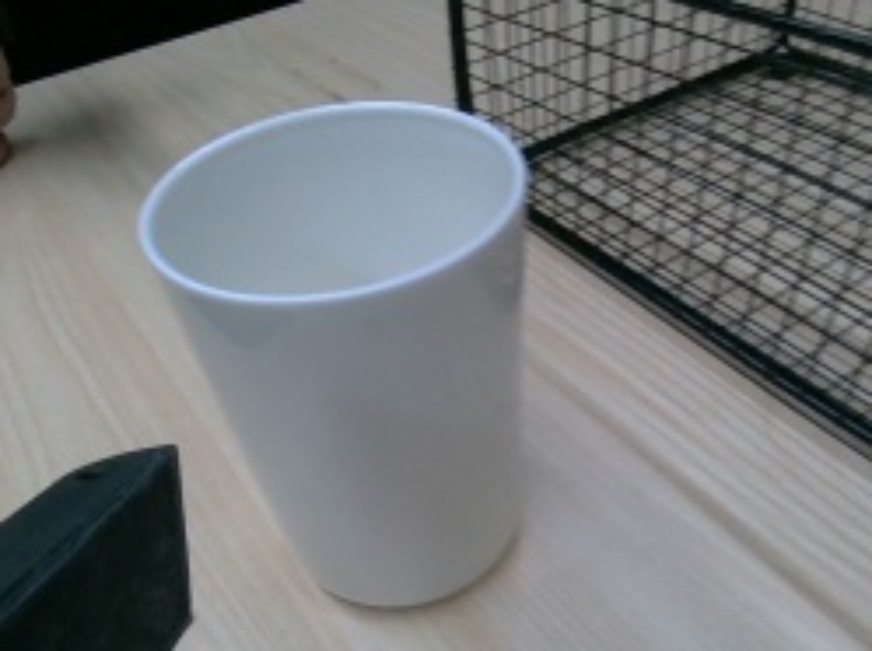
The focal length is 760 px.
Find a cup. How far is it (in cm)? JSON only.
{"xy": [355, 351], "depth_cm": 12.8}
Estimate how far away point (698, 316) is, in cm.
25.6
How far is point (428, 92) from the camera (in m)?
0.417
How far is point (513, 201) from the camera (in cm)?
13.4
